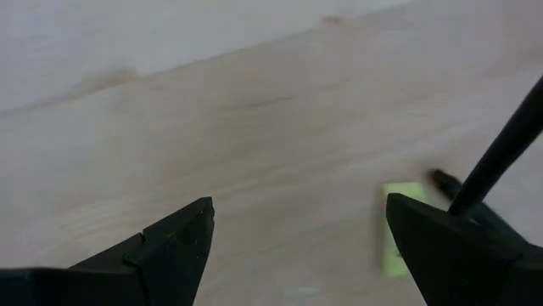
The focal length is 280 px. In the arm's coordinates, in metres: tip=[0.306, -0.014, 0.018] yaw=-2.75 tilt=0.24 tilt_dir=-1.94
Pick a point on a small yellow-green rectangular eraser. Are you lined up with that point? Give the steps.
Small yellow-green rectangular eraser: at (394, 268)
Going straight down, the gripper lands at: (284, 183)
Error right in the image ≈ 0.063 m
Error up in the image ≈ -0.051 m
Image right, in the arm's axes = (cos(yaw), sin(yaw)) = (cos(-2.75), sin(-2.75)) = (-0.924, -0.382)
Image up, in the arm's axes = (-sin(yaw), cos(yaw)) = (0.382, -0.924)
Move = error right × image right + error up × image up = 0.063 × (-0.924, -0.382) + (-0.051) × (0.382, -0.924) = (-0.078, 0.023) m
New position = tip + move = (0.306, -0.014) + (-0.078, 0.023) = (0.228, 0.009) m
Distance to move = √((-0.078)² + 0.023²) = 0.081 m
Lined up (within 0.02 m)? 0.081 ≥ 0.02, so no
